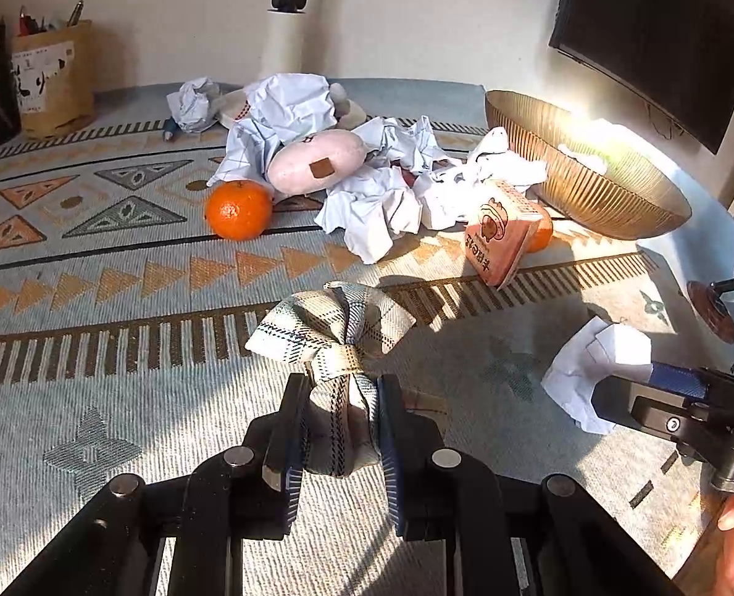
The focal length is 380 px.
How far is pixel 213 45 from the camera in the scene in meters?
0.354

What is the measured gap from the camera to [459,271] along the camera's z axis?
24.0 cm

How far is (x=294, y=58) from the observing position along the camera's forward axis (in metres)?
0.340

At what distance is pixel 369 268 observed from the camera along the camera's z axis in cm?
22.2

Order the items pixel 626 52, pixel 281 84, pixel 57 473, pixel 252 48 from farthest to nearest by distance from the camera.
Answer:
pixel 626 52 → pixel 252 48 → pixel 281 84 → pixel 57 473

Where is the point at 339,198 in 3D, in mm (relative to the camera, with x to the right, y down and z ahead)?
(-15, -56, 210)

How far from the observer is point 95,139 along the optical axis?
0.278 meters

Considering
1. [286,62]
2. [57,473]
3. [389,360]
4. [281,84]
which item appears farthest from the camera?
[286,62]

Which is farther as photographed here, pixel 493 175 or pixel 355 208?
pixel 493 175

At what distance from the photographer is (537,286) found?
0.816 feet

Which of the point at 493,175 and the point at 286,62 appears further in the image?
the point at 286,62

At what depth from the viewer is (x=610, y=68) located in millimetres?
438

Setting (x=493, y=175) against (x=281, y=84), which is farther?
(x=493, y=175)

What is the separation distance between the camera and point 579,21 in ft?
1.206

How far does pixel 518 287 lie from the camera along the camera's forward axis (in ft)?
0.793

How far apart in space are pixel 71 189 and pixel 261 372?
22.3cm

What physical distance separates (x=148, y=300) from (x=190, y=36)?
364mm

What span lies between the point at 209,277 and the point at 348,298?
9.4 centimetres

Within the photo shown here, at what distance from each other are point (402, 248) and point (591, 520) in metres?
0.205

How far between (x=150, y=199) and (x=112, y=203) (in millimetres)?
29

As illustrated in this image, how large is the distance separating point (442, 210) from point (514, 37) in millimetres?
476

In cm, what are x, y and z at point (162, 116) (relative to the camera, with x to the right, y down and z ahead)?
(-21.7, -19.5, 33.0)

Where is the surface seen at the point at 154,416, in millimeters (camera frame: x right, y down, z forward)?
(-85, 49, 131)
